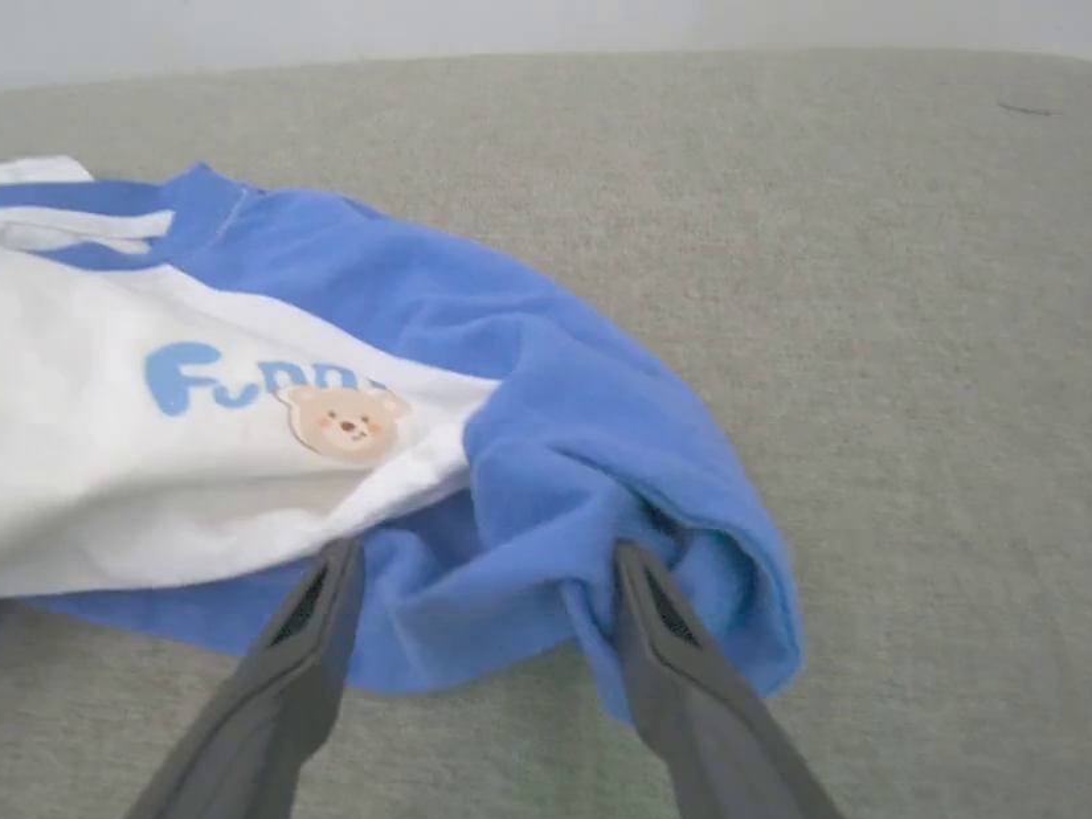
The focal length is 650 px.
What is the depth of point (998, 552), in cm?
15.3
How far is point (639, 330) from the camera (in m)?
0.199
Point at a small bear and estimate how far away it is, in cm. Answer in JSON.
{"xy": [340, 414], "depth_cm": 14.8}
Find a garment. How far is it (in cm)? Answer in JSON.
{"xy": [217, 266], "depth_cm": 20.1}
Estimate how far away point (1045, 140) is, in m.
0.262
